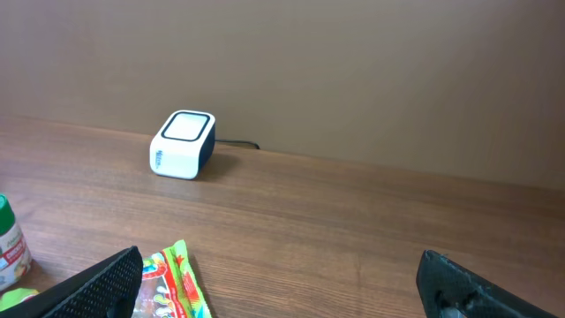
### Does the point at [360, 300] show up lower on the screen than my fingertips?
yes

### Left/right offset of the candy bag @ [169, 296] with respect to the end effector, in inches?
left: 3.9 in

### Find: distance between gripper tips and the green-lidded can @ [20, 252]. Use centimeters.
about 33.4 cm

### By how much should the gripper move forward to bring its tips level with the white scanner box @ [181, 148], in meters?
about 0.375 m

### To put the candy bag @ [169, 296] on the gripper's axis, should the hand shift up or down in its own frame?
down

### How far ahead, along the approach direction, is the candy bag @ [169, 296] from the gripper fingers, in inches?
about 4.3 in

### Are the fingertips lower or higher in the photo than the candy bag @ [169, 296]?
higher

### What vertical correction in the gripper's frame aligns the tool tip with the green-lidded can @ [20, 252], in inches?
down: 5.4 in

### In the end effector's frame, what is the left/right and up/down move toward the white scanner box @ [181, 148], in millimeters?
left: 169 mm, down: 116 mm

